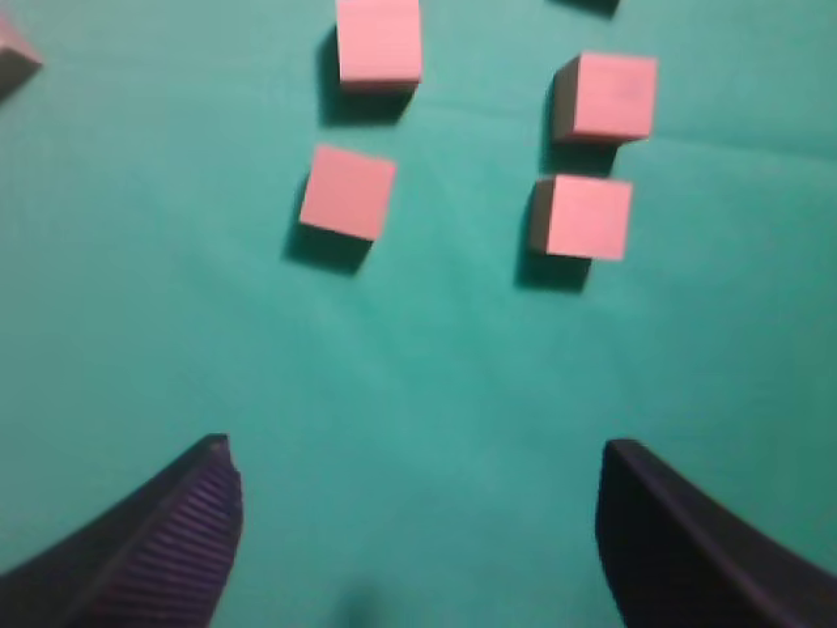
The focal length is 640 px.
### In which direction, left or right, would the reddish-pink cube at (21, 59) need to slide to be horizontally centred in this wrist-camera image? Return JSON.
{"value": "right"}

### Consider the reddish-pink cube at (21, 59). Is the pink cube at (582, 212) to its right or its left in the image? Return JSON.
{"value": "right"}

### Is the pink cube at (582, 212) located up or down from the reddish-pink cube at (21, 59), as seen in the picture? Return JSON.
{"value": "down"}

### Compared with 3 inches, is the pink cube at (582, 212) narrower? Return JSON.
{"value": true}

